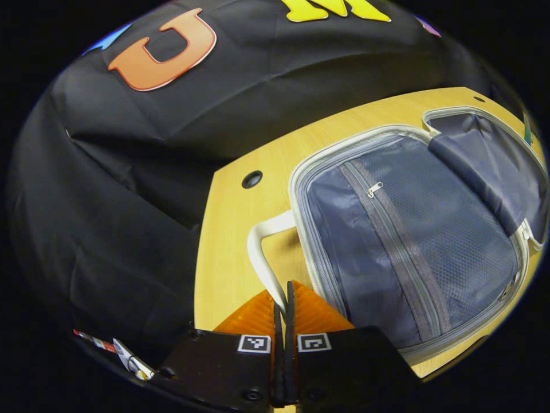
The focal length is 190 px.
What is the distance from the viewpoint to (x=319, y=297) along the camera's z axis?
11.2 cm

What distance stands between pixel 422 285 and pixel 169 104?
1.968 ft

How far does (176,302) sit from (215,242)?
38.1cm

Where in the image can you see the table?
[229, 240]

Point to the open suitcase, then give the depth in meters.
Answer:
(407,229), 0.150 meters

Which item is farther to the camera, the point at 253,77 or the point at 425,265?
the point at 253,77

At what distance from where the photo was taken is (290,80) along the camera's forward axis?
33.7 centimetres

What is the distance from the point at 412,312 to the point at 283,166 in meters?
0.32

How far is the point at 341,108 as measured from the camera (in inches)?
15.80

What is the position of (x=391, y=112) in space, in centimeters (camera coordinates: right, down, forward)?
(26.1, -24.7, 30.0)

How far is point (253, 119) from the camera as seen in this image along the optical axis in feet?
1.36

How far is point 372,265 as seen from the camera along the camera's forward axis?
151 mm

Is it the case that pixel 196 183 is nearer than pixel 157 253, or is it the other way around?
pixel 157 253

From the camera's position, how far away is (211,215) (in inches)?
13.34

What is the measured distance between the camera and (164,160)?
44.8 centimetres

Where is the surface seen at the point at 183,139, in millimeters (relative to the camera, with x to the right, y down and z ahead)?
(-252, -208, 420)

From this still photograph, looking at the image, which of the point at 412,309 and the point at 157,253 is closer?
the point at 412,309

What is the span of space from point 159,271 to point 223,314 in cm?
36.7

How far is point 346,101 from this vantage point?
1.262 feet
